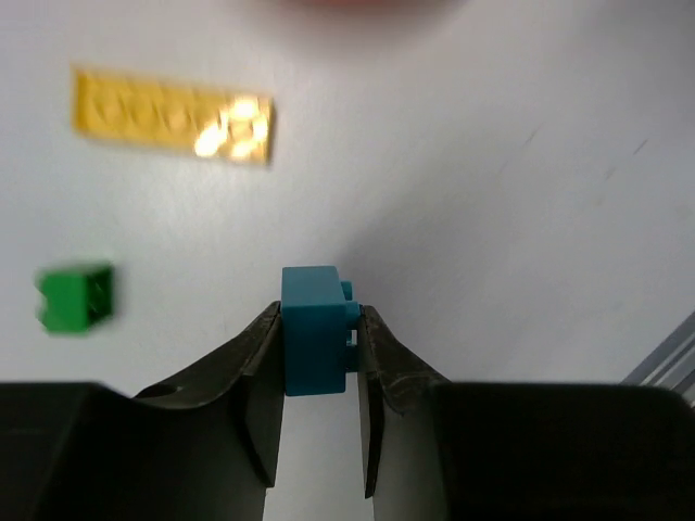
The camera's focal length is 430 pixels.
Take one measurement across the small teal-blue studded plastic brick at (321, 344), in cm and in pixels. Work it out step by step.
Physical span ≈ 4.4 cm
Edge pixels: (319, 266), (323, 393)
Span in the image = √((323 − 319)² + (393 − 266)²) = 127 px
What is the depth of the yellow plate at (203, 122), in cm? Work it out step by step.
Physical span ≈ 10.3 cm
Edge pixels: (75, 103), (269, 131)
Span in the image = √((269 − 75)² + (131 − 103)²) = 196 px
Distance from the camera = focal length × physical span ÷ span in the image = 430 × 10.3 ÷ 196 = 22.6 cm
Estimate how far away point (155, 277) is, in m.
0.24
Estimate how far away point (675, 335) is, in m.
0.28
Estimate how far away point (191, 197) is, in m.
0.24
